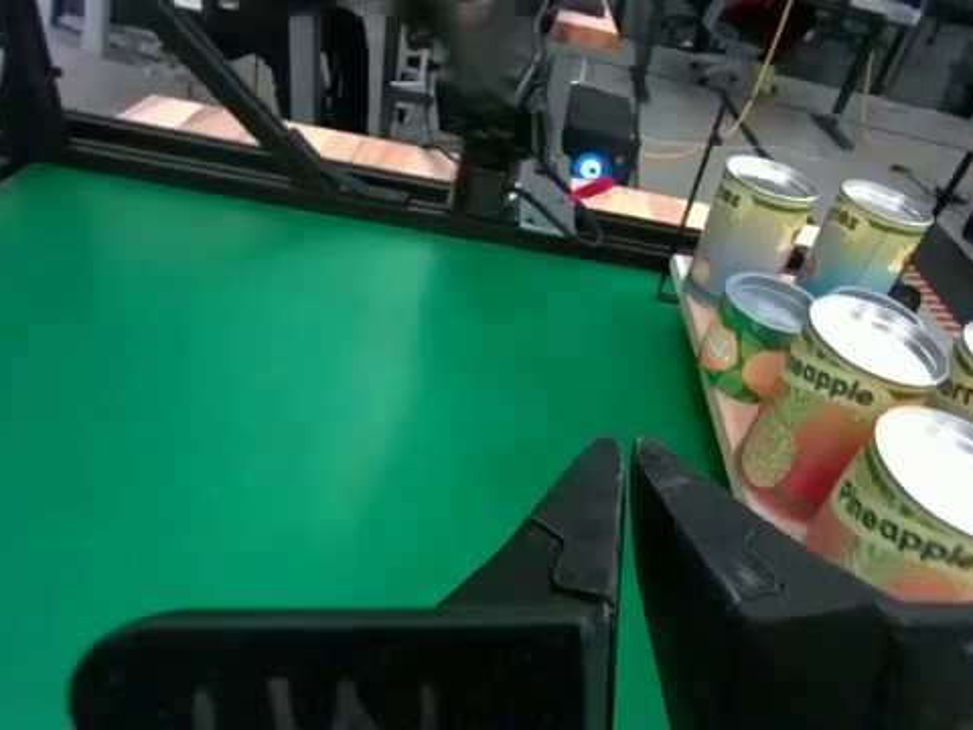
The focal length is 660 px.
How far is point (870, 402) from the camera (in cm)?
28.9
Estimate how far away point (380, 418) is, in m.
0.393
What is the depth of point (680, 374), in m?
0.490
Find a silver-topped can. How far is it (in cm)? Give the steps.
Pixel: (878, 222)
Edges: (823, 225), (903, 268)
Size in the image = √((903 − 823)² + (268 − 225)²) = 91 px
True size ≈ 6.3 cm
Depth = focal length × true size / size in the image = 660 × 6.3 / 91 = 45.7 cm
